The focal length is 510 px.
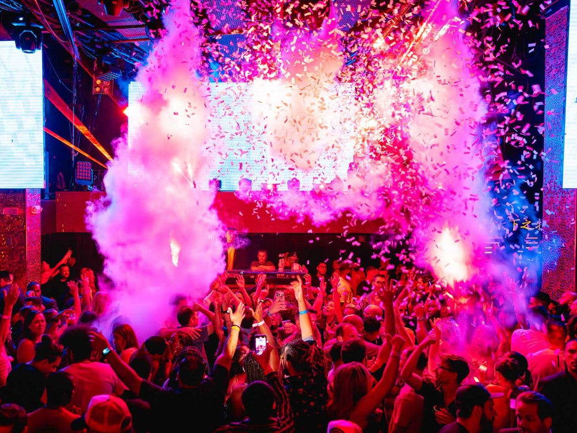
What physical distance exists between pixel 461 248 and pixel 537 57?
9.87 feet

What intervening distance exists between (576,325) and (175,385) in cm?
329

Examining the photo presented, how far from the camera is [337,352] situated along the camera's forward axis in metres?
3.10

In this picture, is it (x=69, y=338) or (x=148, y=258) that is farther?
(x=148, y=258)

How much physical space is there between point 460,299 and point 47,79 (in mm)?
8480

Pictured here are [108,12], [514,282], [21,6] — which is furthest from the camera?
[514,282]

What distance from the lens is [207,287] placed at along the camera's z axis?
26.6 feet

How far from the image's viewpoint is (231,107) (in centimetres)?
783

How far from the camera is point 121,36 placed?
7.73 meters

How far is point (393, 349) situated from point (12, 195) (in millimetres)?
6962

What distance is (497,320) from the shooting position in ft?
14.4

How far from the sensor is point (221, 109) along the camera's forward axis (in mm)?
7892

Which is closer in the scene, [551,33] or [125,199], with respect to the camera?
[551,33]

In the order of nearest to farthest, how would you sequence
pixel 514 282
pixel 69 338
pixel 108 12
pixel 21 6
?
pixel 69 338
pixel 108 12
pixel 21 6
pixel 514 282

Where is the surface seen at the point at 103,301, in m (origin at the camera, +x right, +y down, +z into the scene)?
(-1.83, 0.84, 4.92)

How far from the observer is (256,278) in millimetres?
8117

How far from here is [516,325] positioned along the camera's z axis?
4.49 metres

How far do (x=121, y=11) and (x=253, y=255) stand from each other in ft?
16.5

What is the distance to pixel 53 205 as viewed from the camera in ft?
28.9

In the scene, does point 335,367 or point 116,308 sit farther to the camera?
point 116,308

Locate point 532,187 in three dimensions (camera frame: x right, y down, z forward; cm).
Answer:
(381, -46, 828)

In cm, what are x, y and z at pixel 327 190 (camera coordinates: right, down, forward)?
(62, -41, 820)

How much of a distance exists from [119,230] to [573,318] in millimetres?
6896
